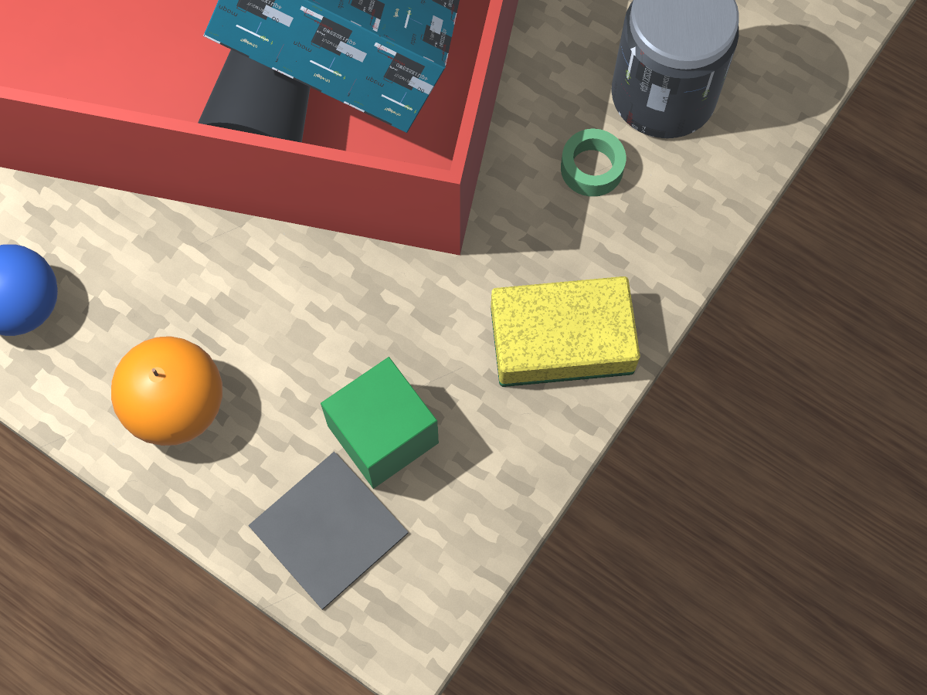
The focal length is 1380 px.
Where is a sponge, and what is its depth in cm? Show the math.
Pixel: (564, 331)
Endpoints: (494, 337), (635, 324)
Apparent size = √((635 − 494)² + (337 − 324)²) = 142 px
Actual size ≈ 10.2 cm
Depth = focal length × actual size ÷ apparent size = 1380 × 10.2 ÷ 142 = 99.1 cm
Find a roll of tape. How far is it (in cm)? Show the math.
Pixel: (599, 144)
Endpoints: (593, 129), (593, 196)
Apparent size = 196 − 129 = 67 px
Actual size ≈ 5.3 cm
Depth = focal length × actual size ÷ apparent size = 1380 × 5.3 ÷ 67 = 109.2 cm
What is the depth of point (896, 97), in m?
2.037
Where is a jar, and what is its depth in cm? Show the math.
Pixel: (674, 63)
Endpoints: (618, 53), (726, 75)
Apparent size = √((726 − 618)² + (75 − 53)²) = 110 px
Actual size ≈ 8.1 cm
Depth = focal length × actual size ÷ apparent size = 1380 × 8.1 ÷ 110 = 101.6 cm
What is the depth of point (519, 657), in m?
1.760
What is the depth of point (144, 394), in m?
0.938
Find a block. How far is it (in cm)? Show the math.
Pixel: (381, 422)
Endpoints: (352, 381), (410, 462)
Apparent size = √((410 − 352)² + (462 − 381)²) = 100 px
Actual size ≈ 7.4 cm
Depth = focal length × actual size ÷ apparent size = 1380 × 7.4 ÷ 100 = 102.1 cm
